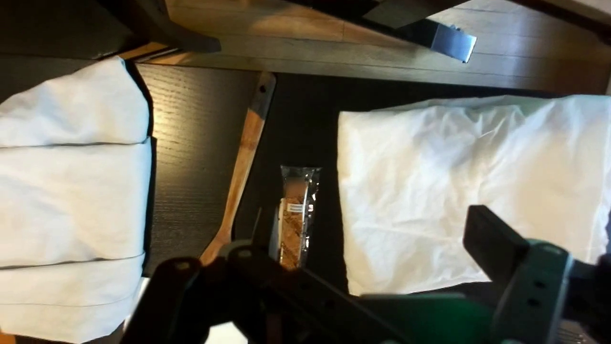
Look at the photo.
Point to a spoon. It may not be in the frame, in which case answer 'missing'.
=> x=243, y=164
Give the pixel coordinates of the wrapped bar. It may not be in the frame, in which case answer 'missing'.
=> x=293, y=224
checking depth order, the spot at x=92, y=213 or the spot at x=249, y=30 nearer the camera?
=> The spot at x=92, y=213.
